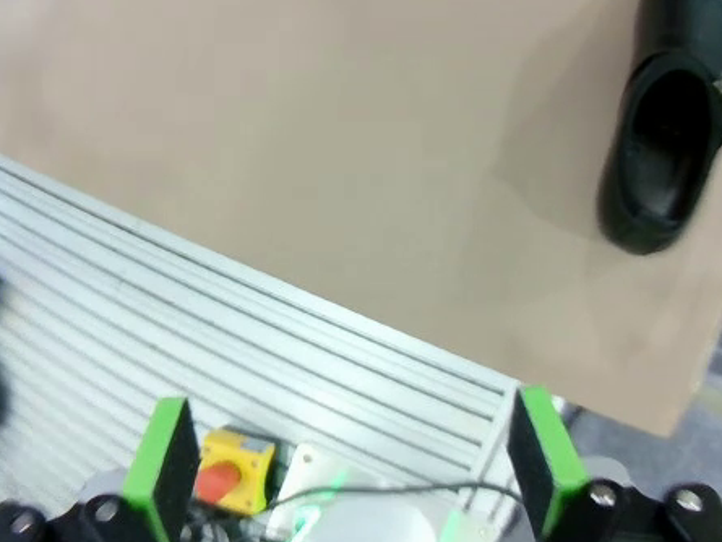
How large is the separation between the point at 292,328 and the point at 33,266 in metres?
0.403

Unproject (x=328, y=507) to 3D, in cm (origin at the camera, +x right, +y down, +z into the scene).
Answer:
(-3.4, 25.6, 60.7)

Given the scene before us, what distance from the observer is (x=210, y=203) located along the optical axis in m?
0.515

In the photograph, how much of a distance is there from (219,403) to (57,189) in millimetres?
365

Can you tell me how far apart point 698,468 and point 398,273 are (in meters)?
1.190

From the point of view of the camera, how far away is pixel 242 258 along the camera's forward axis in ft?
1.670

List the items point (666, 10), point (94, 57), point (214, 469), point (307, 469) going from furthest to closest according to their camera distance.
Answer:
point (307, 469), point (214, 469), point (94, 57), point (666, 10)

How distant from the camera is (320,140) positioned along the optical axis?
1.592 feet

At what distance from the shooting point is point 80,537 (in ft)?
0.296

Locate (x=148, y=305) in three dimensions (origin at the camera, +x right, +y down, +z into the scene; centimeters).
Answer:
(-25.9, 4.5, 69.1)

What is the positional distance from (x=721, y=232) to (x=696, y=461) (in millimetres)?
1091

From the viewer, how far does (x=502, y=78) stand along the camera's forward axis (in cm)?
44.4

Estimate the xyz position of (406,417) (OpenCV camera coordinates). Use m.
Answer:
(0.049, 0.156, 0.615)

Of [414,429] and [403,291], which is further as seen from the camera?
[414,429]

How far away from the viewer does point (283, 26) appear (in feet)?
1.600

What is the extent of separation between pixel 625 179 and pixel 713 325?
0.165 meters

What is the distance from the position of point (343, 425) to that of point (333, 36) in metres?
0.402

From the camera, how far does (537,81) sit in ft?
1.434

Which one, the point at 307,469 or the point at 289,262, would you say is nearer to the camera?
the point at 289,262

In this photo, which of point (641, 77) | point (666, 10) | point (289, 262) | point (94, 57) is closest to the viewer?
point (641, 77)

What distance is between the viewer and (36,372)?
0.751 metres

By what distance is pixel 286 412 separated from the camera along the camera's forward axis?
65.0 cm

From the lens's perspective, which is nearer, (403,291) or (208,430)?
(403,291)
